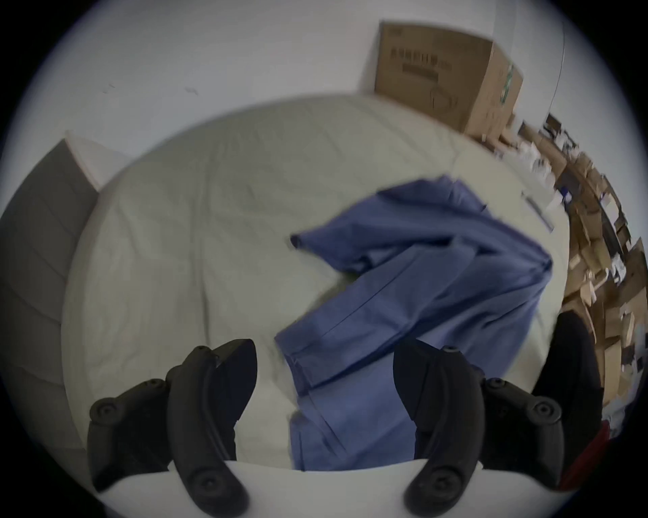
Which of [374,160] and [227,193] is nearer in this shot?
[227,193]

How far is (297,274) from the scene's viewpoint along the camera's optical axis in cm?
21.1

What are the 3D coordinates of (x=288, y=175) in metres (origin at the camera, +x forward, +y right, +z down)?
(0.305, -0.061, -0.144)

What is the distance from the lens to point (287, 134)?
404 millimetres

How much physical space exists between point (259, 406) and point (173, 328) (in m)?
0.135

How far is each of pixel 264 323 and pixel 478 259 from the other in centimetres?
27.4

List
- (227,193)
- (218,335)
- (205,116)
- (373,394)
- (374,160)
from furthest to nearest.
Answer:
(205,116), (374,160), (227,193), (218,335), (373,394)

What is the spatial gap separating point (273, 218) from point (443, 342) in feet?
0.854

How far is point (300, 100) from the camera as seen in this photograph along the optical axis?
24.16 inches

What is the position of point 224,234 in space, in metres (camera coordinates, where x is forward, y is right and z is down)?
(0.239, -0.137, -0.034)

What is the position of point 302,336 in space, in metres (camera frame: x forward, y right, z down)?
(0.171, -0.021, 0.072)

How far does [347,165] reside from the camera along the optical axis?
323mm

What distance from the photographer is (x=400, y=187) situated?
27.4 centimetres

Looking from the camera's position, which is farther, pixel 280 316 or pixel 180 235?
pixel 180 235

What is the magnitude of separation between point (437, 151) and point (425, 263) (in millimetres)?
391

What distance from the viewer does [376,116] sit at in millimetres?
506

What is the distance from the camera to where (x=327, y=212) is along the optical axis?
0.852ft

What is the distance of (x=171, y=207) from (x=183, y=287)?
0.187 meters

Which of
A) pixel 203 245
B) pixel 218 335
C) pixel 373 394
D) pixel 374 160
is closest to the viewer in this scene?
pixel 373 394

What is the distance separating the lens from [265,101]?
0.633m

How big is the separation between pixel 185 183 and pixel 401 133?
0.555 metres

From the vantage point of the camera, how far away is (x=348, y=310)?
0.181 metres

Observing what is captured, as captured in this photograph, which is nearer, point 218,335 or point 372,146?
point 218,335
